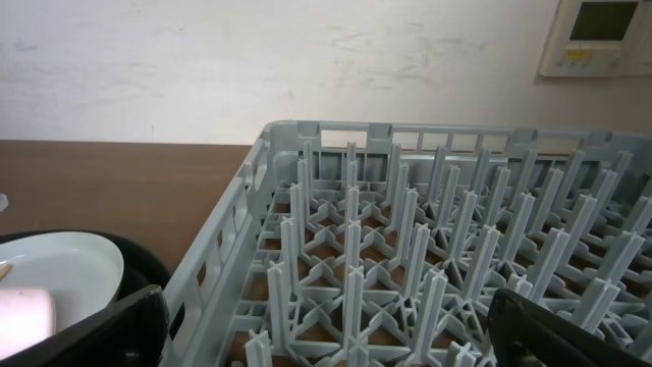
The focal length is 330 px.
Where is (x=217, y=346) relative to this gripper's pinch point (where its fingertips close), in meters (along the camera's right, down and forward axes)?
(-0.077, 0.085, 0.147)

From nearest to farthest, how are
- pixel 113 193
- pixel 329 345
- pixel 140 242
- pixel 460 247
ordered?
pixel 329 345, pixel 460 247, pixel 140 242, pixel 113 193

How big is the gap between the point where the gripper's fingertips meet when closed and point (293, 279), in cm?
21.4

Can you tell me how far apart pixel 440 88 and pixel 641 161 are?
0.29m

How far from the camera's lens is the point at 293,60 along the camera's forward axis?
56.0 centimetres

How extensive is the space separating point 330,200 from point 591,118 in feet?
1.72

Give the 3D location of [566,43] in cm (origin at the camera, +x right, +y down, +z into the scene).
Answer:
(39.7, -22.7, 53.3)

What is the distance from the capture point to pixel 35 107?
611mm

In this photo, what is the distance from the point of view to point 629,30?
522 millimetres

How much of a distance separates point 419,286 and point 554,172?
0.20m

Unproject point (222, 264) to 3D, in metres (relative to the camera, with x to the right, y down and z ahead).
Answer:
(-0.079, 0.064, 0.260)

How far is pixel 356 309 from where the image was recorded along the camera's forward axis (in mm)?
233

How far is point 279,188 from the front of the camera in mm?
459

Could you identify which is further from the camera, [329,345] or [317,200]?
[317,200]

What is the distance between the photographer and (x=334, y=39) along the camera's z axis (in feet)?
1.78

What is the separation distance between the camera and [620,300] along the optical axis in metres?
0.30

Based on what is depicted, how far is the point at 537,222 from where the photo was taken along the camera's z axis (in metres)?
0.38

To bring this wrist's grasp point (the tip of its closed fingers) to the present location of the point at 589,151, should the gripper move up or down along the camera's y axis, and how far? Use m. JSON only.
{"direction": "up", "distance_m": 0.076}

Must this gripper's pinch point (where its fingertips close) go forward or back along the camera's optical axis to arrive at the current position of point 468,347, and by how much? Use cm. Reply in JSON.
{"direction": "forward", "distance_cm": 14.7}

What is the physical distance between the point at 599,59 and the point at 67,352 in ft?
2.42

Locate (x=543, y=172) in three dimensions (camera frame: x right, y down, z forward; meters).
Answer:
(0.293, -0.013, 0.436)

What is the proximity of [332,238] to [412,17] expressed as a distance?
15.18 inches

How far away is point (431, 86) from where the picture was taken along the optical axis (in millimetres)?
575

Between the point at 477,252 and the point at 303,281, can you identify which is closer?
the point at 477,252

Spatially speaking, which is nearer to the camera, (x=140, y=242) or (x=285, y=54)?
(x=140, y=242)

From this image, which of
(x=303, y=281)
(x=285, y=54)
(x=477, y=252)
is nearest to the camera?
(x=477, y=252)

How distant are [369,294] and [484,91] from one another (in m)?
0.45
